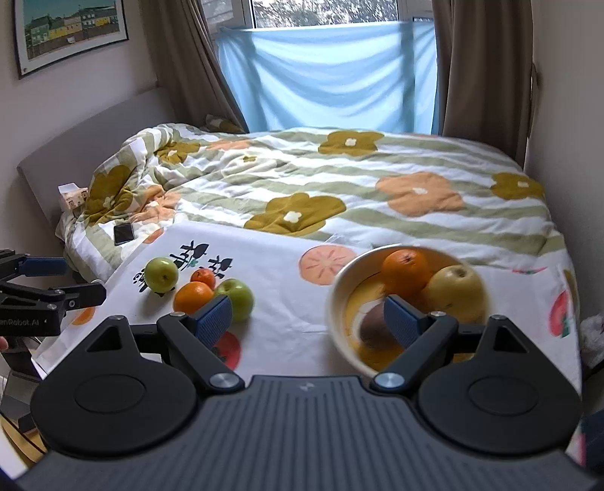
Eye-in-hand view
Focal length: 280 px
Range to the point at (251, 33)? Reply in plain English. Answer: Depth: 53.8 inches.
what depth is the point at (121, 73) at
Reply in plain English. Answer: 48.1 inches or so.
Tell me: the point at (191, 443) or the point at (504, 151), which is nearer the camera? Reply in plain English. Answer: The point at (191, 443) is nearer.
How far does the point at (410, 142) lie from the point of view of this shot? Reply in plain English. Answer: The point at (410, 142) sits about 43.8 inches away.
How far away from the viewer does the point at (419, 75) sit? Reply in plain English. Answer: Looks like 50.2 inches.
